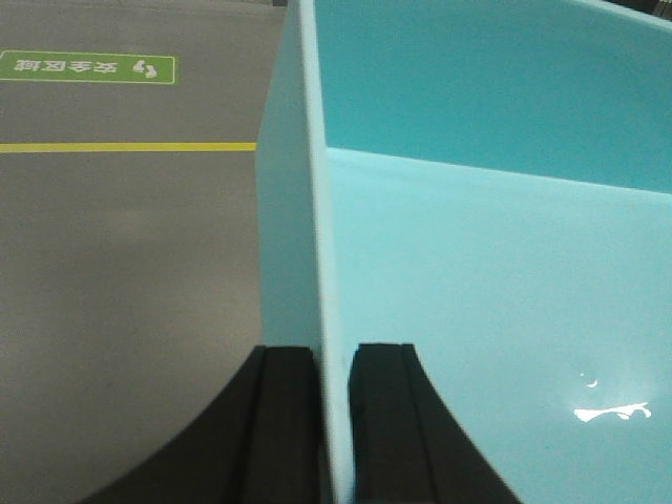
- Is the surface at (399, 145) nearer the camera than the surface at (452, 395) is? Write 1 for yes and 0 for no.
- 0
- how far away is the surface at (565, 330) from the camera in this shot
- Estimated at 23.2 cm.
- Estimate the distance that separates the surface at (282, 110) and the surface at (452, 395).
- That's roughly 12.0 cm.
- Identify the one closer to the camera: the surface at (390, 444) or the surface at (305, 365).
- The surface at (390, 444) sits closer.
